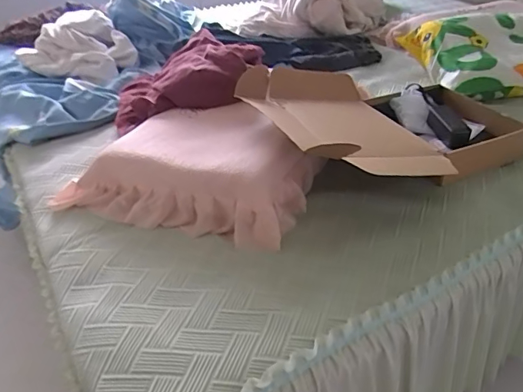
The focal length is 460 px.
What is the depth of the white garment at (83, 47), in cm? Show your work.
Endpoints: (14, 52), (138, 52)
Real size: about 36.4 cm
Size in the image = 138 - 14 = 124 px
Depth = focal length * real size / size in the image = 460 * 36.4 / 124 = 135.0 cm
